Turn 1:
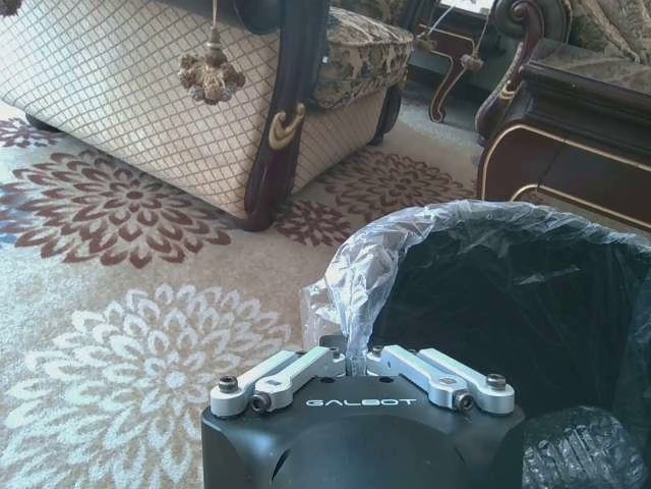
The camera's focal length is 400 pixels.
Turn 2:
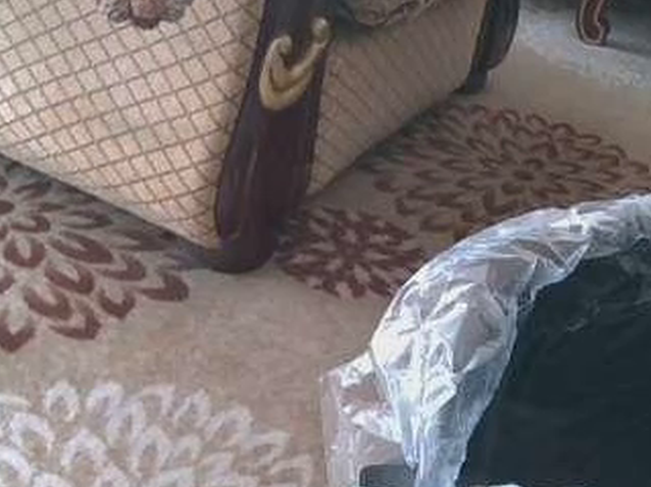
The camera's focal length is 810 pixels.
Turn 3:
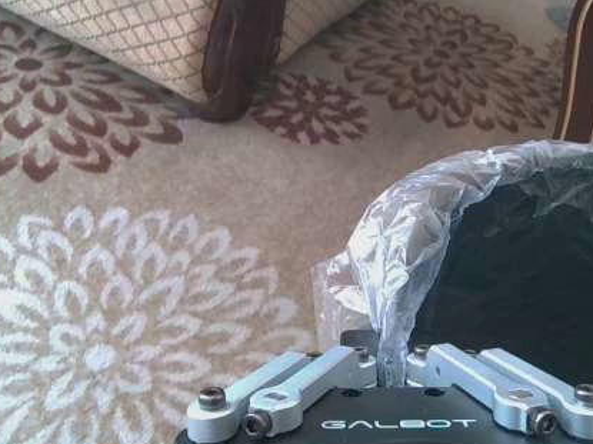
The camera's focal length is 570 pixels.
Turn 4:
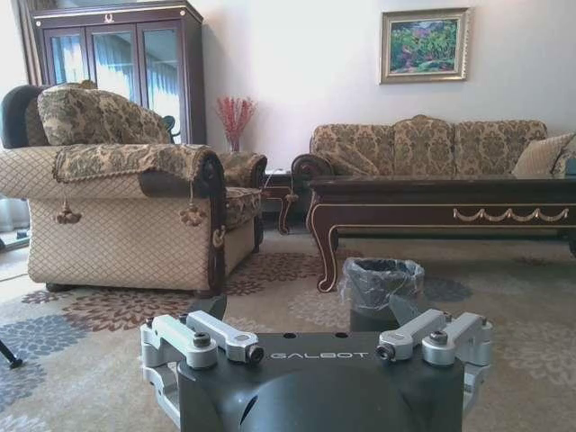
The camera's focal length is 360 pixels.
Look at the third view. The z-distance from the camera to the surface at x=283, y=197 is 32.3 inches.
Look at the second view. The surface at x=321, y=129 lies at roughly 41.4 inches from the camera.
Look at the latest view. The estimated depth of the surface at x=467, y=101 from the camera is 132.2 inches.
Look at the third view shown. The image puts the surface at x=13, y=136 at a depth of 32.3 inches.
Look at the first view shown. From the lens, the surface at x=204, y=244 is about 36.2 inches away.
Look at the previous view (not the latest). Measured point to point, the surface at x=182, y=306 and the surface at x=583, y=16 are 23.8 inches apart.
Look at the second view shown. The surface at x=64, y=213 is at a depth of 42.3 inches.
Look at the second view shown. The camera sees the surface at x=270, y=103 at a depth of 34.7 inches.
